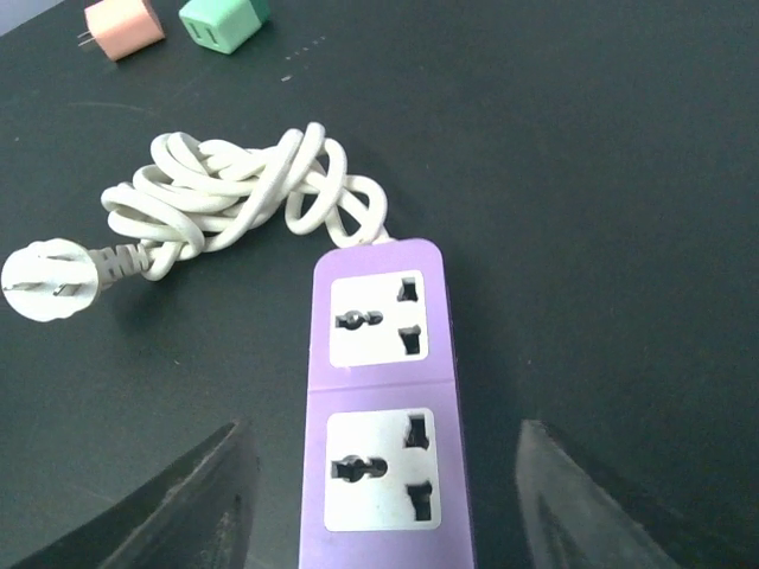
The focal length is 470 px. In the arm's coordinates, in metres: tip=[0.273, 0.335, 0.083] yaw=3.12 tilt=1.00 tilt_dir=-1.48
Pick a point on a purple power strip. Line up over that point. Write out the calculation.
Purple power strip: pixel (418, 382)
Spot straight below the gripper: (415, 481)
Gap right in the image: about 0.001 m
Gap up in the image: about 0.030 m
Image right, in the arm's axes = (cos(yaw), sin(yaw)) = (cos(3.12), sin(3.12)) = (-1.000, 0.022)
Image up, in the arm's axes = (-sin(yaw), cos(yaw)) = (-0.022, -1.000)
Move = gap right * image right + gap up * image up = 0.001 * (-1.000, 0.022) + 0.030 * (-0.022, -1.000) = (-0.002, -0.030) m
Target = tip + move = (0.273, 0.335) + (-0.002, -0.030) = (0.271, 0.305) m
Distance to move = sqrt((-0.002)^2 + (-0.030)^2) = 0.030 m
Already lined up (within 0.02 m)? 0.030 >= 0.02, so no
